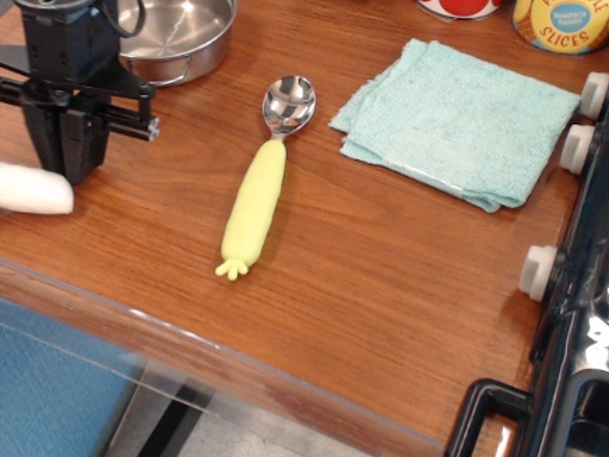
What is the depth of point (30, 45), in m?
0.43
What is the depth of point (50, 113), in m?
0.45
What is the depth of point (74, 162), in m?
0.46
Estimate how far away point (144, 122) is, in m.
0.44
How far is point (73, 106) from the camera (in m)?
0.45
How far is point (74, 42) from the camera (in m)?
0.42
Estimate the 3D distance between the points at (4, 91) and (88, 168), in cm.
6.2
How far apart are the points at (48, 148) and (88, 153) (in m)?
0.03
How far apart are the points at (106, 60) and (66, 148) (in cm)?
6.1
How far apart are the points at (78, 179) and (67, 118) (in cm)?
4.1
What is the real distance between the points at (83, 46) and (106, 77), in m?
0.02
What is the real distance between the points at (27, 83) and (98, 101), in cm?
4.2
